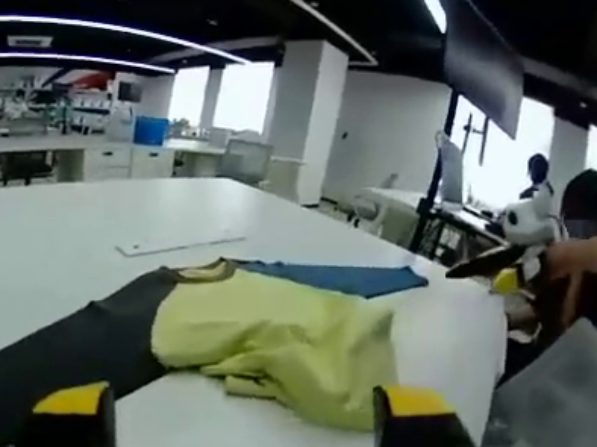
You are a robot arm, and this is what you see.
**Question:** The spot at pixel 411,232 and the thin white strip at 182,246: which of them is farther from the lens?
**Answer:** The spot at pixel 411,232 lies farther out.

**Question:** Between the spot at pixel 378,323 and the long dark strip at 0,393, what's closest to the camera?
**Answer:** Going with the long dark strip at 0,393.

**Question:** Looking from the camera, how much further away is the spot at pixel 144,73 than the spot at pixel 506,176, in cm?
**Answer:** It's 234.6cm farther away.

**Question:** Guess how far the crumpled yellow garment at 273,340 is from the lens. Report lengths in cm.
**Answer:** Roughly 30.7cm.

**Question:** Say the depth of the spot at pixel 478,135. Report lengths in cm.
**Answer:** I'd say 180.5cm.

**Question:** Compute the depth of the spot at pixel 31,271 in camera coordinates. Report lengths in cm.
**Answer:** 34.9cm from the camera.

